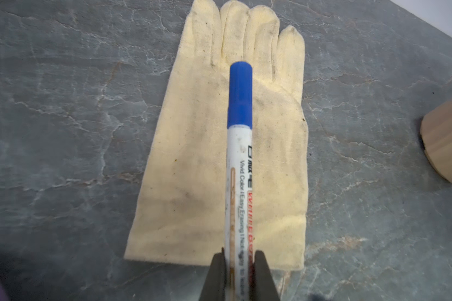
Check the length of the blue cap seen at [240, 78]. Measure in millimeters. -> 35 millimeters
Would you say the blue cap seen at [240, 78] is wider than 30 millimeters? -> nope
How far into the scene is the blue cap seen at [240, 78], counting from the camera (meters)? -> 0.101 meters
